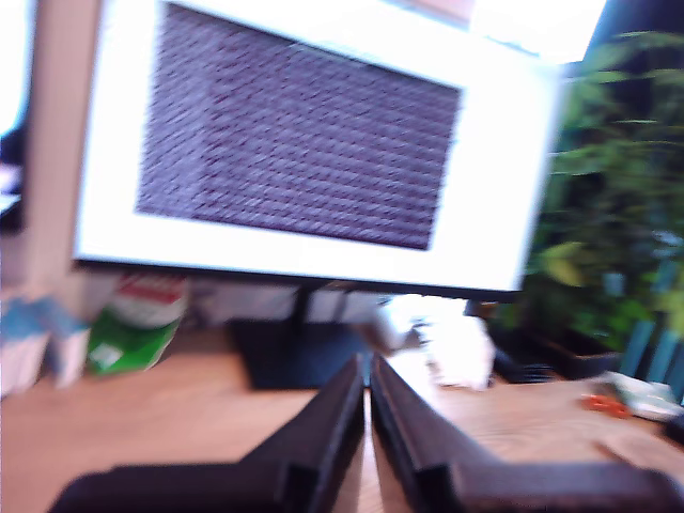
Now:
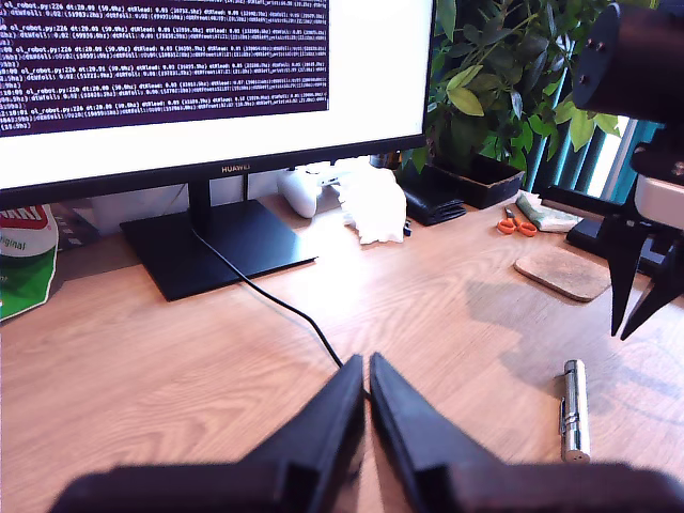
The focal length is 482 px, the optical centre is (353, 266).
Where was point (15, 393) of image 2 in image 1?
[104, 434]
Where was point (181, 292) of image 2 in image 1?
[266, 384]
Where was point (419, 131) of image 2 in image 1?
[515, 289]
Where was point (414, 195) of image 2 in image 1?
[501, 350]
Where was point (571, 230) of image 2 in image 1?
[670, 421]
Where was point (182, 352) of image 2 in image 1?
[252, 437]
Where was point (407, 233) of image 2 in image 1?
[490, 384]
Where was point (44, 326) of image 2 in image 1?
[144, 385]
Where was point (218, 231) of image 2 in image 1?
[309, 342]
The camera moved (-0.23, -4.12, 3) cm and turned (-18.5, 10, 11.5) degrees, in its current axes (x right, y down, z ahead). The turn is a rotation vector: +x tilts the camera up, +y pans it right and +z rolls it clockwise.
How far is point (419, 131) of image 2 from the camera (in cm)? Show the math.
Match in image 1: (515, 289)
Lens distortion: small
Corrected for the turn = (515, 289) rotated by (18.5, -10, -11.5) degrees = (416, 108)
Parallax in y = 108 - 131 = -23 px
Pixels from centre = 108 - 266 = -158 px
Depth = (focal length * move down - pixels from centre * move ahead) / parallax = (482 * (-4.12) - (-158) * 3) / (-23) = (-1985.84 - (-474)) / (-23) = -1511.84 / (-23) = 65.7 cm
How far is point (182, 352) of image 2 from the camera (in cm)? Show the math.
Match in image 1: (252, 437)
Lens distortion: small
Corrected for the turn = (252, 437) rotated by (18.5, -10, -11.5) degrees = (191, 304)
Parallax in y = 304 - 352 = -48 px
Pixels from centre = 304 - 266 = 38 px
Depth = (focal length * move down - pixels from centre * move ahead) / parallax = (482 * (-4.12) - 38 * 3) / (-48) = (-1985.84 - 114) / (-48) = -2099.84 / (-48) = 43.7 cm
